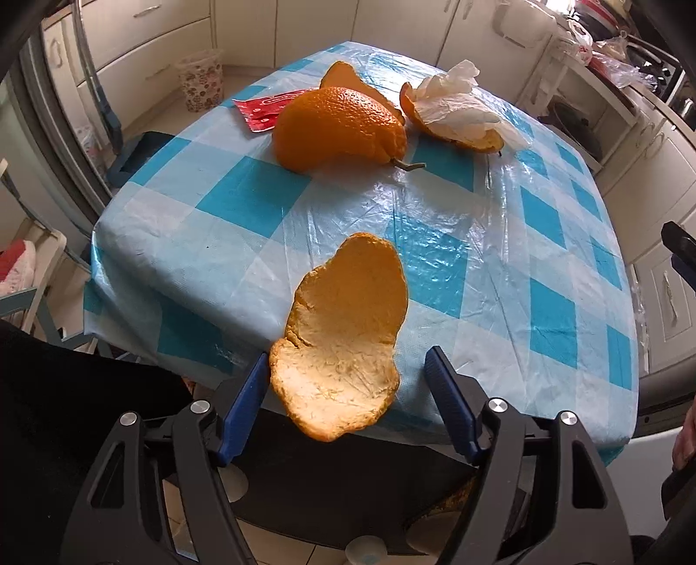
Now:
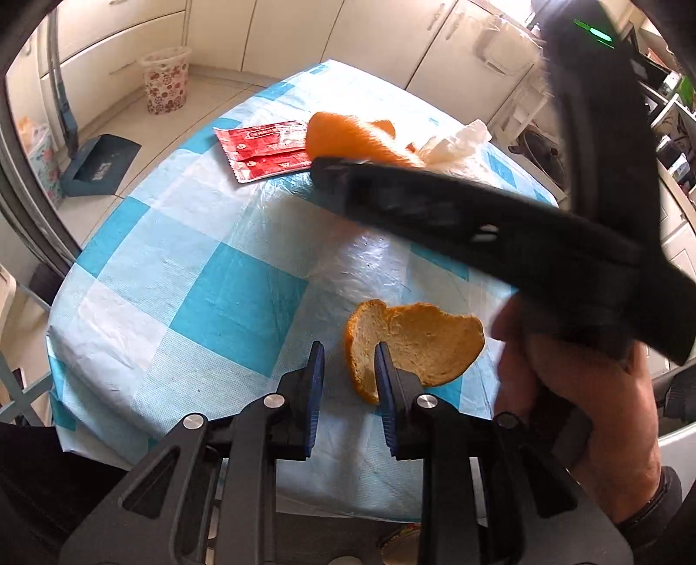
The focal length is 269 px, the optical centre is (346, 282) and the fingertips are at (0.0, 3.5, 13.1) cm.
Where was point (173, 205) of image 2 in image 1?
[209, 138]
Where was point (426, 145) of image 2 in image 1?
[422, 84]
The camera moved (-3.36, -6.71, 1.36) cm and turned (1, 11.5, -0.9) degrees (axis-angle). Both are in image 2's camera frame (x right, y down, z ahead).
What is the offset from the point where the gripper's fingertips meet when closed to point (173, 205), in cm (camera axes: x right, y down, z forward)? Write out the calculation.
In image 1: (209, 138)
Lens distortion: too large to triangulate
Depth by eye ≈ 13.6 cm
Right of the camera ≈ -10.7 cm
Down from the camera ≈ -4.8 cm
Offset = (right, down, depth) - fingertips = (-10.7, -4.8, 13.6) - (0.0, 3.5, 13.1) = (-10.7, -8.3, 0.5) cm
Is that point where the fingertips would close? no
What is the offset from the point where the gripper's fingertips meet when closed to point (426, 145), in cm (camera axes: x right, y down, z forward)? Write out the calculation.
In image 1: (422, 84)
Lens distortion: too large to triangulate
Depth by eye ≈ 19.1 cm
Right of the camera ≈ 6.5 cm
Down from the camera ≈ -11.2 cm
Offset = (right, down, depth) - fingertips = (6.5, -11.2, 19.1) - (0.0, 3.5, 13.1) = (6.5, -14.7, 6.0) cm
Is that point where the fingertips would close? no
